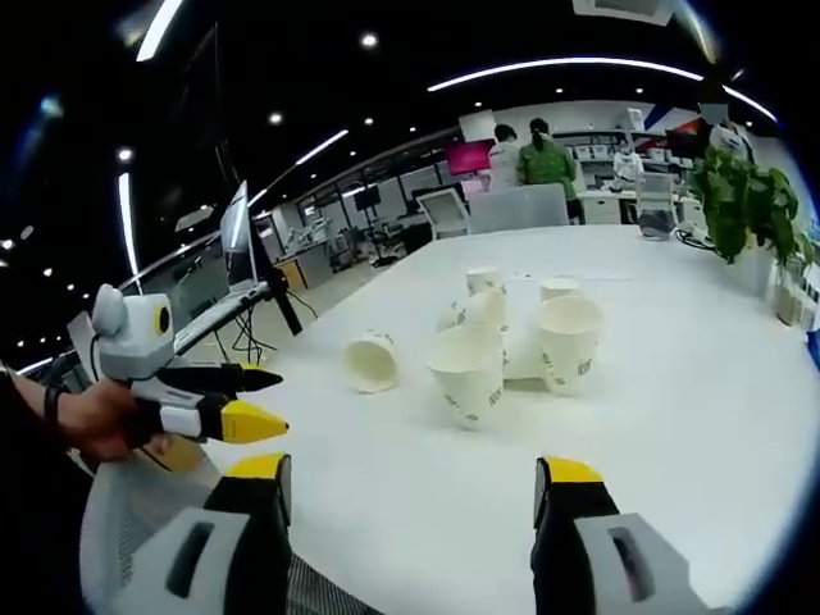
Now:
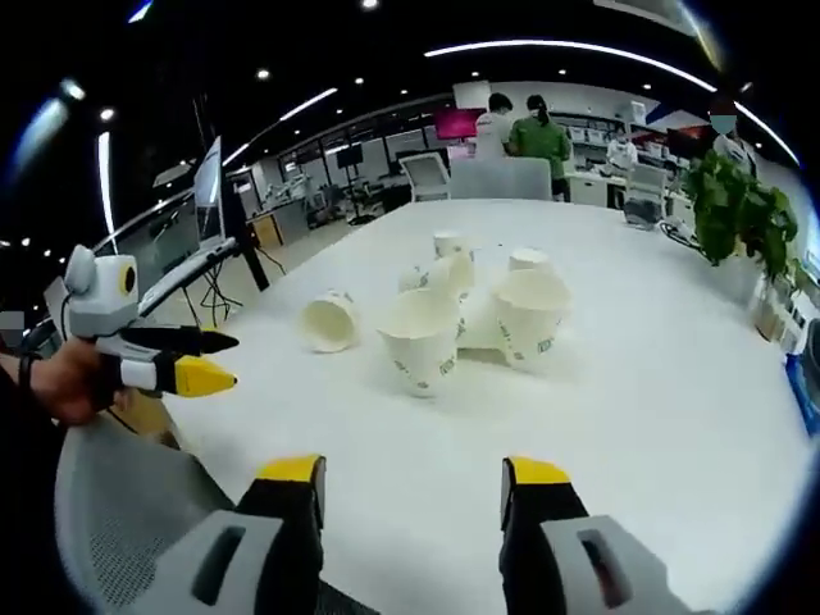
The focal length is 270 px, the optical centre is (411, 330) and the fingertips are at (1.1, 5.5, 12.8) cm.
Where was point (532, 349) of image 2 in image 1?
[573, 372]
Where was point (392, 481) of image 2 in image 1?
[446, 512]
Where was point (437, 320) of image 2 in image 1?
[483, 354]
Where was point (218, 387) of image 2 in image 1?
[268, 433]
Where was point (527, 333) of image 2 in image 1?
[567, 358]
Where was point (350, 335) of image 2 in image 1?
[393, 374]
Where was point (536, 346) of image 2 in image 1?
[576, 370]
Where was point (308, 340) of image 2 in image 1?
[350, 381]
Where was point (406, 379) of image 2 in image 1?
[457, 414]
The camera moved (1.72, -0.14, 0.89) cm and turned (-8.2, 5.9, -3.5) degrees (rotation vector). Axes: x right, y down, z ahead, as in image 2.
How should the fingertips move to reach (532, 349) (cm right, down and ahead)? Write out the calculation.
Match in image 1: (573, 372)
Lens distortion: too large to triangulate
Estimated depth ~ 23.5 cm
Right of the camera ~ 11.3 cm
Down from the camera ~ 1.8 cm
From the fingertips = (right, down, depth) - fingertips = (11.3, 1.8, 23.5) - (1.1, 5.5, 12.8) = (10.2, -3.7, 10.7) cm
Would the fingertips close on that exact spot? no
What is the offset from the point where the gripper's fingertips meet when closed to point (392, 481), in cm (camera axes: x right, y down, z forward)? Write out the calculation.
Match in image 1: (446, 512)
Lens distortion: too large to triangulate
Estimated depth ~ 19.0 cm
Right of the camera ~ -1.5 cm
Down from the camera ~ 12.0 cm
From the fingertips = (right, down, depth) - fingertips = (-1.5, 12.0, 19.0) - (1.1, 5.5, 12.8) = (-2.6, 6.5, 6.2) cm
Would the fingertips close on that exact spot? no
